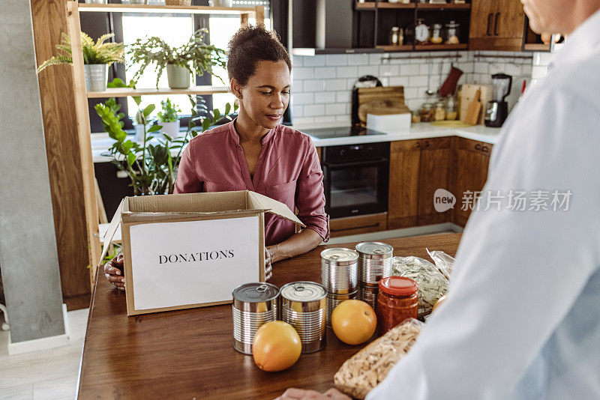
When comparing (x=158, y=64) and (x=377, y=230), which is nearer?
(x=158, y=64)

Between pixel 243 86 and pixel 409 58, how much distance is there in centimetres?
345

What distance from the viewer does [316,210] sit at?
2100mm

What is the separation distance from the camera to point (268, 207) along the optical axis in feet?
4.42

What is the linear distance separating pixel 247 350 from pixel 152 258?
32 cm

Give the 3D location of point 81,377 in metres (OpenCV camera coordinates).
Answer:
(-0.44, 0.36, 1.09)

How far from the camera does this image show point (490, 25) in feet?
15.9

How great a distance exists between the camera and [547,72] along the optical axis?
62cm

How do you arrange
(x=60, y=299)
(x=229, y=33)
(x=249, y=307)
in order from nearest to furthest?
(x=249, y=307), (x=60, y=299), (x=229, y=33)

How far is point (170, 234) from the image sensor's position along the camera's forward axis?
1269 millimetres

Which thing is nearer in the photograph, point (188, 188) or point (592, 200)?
point (592, 200)

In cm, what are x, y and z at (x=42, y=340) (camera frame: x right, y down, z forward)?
(-146, 80, 309)

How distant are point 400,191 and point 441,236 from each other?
2.84 m

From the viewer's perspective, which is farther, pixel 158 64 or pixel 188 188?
pixel 158 64

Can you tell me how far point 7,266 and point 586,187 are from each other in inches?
120

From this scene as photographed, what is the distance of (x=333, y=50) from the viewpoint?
450 cm

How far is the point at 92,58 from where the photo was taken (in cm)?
308

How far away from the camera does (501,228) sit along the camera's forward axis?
0.60m

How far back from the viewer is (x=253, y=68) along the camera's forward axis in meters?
2.09

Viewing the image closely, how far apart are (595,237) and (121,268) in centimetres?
120

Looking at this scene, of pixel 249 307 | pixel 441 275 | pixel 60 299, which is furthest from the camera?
pixel 60 299

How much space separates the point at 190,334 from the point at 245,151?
1.04 meters

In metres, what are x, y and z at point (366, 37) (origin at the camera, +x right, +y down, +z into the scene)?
(0.58, -1.42, 4.77)
